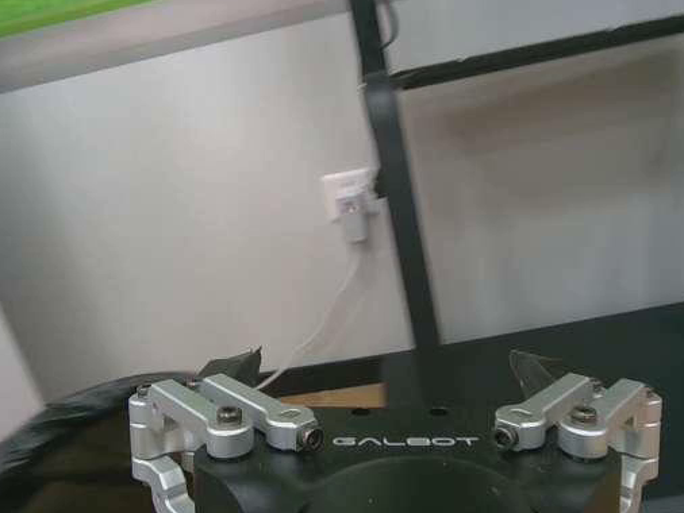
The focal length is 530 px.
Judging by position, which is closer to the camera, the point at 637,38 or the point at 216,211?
the point at 637,38

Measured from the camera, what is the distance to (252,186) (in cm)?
96.8

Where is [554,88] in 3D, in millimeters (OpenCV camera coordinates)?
(356, -282, 863)

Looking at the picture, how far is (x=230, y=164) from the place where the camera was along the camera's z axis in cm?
95.6

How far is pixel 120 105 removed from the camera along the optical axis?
0.935 meters

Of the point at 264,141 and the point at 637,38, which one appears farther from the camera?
the point at 264,141

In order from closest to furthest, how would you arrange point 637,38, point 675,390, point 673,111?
point 637,38 → point 675,390 → point 673,111

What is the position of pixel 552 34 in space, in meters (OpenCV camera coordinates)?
(0.341, -0.362, 0.834)

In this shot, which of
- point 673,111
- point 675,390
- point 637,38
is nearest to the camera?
point 637,38

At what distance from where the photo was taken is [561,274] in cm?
97.6

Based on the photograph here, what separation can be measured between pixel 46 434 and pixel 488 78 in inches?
31.40

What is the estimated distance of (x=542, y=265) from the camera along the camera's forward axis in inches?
38.27

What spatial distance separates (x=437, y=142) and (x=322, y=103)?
21.0 cm

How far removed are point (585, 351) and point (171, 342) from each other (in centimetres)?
78.9

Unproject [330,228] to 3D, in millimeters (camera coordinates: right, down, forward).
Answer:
(-21, -52, 983)

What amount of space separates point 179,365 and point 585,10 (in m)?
1.003

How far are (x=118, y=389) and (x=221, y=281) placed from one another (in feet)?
2.368

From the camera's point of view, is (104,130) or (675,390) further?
(104,130)

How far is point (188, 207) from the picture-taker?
0.991m

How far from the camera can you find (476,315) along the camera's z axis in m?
1.015

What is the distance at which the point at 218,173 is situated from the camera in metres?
0.964

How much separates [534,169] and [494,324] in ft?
1.008

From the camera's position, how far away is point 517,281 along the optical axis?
987 mm
